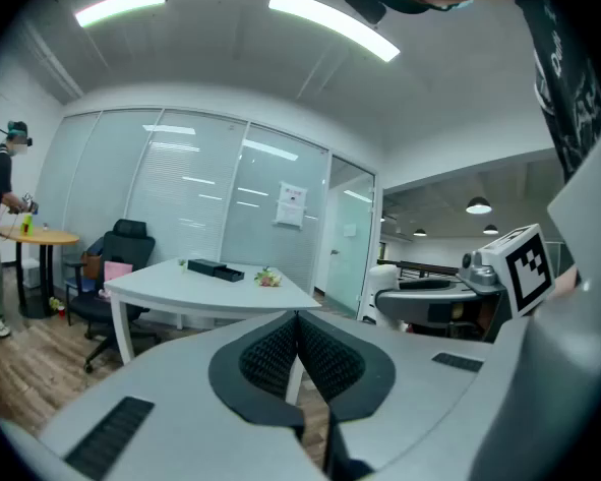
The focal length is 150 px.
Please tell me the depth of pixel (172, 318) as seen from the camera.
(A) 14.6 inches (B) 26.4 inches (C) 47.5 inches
C
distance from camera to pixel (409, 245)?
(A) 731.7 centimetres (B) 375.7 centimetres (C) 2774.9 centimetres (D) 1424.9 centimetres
B
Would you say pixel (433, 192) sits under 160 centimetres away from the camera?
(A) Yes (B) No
B
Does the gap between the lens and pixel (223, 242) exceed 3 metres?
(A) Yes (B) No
B
